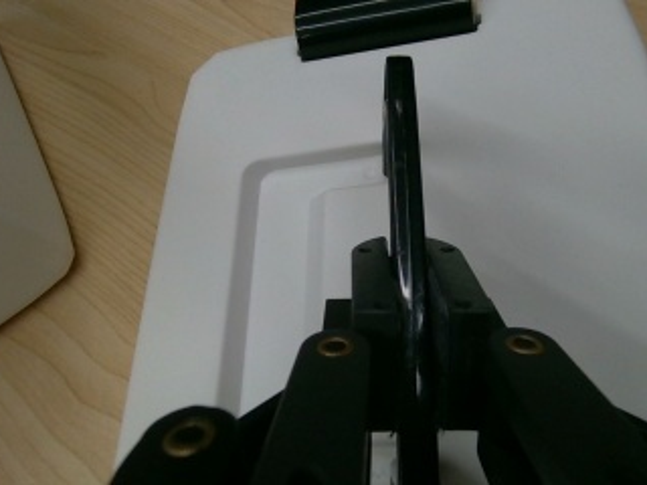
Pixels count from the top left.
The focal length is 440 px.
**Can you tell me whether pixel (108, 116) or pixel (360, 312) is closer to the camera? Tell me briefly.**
Pretty sure it's pixel (360, 312).

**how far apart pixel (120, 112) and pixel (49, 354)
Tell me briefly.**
12.1 centimeters

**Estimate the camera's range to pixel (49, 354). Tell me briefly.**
I'd say 19.2 centimeters.

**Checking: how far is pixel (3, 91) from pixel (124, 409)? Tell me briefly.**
17.8 centimeters or so.

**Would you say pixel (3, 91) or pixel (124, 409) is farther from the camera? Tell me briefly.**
Pixel (3, 91) sits farther back.

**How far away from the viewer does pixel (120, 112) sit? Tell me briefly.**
23.5 centimeters.

